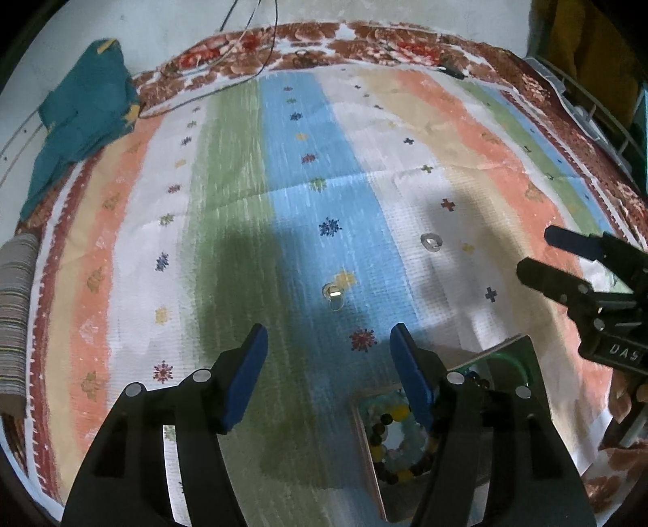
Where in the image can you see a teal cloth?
[81,118]

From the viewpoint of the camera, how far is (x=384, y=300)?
21.8 cm

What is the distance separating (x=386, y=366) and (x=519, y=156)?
1.469ft

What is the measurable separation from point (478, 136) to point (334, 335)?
41.1 centimetres

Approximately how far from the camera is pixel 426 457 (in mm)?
149

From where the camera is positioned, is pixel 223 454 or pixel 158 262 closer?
pixel 223 454

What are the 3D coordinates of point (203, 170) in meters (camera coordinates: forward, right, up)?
(0.291, -0.170, 0.132)

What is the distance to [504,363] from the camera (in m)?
0.15

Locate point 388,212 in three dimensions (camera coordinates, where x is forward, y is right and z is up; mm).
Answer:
(257, 64, 59)

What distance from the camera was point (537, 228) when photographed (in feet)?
0.84

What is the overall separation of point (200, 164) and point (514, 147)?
55.1 centimetres

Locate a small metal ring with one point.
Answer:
(333, 291)

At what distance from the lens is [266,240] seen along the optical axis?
9.56 inches

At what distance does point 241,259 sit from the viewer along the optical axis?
0.23m

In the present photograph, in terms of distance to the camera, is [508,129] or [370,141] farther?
[508,129]

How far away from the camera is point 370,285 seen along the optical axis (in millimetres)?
224

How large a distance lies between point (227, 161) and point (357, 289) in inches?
9.58

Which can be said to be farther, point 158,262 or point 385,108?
point 385,108

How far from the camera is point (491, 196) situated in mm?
273

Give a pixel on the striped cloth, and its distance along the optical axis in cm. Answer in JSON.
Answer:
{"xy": [227, 195], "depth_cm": 27.1}
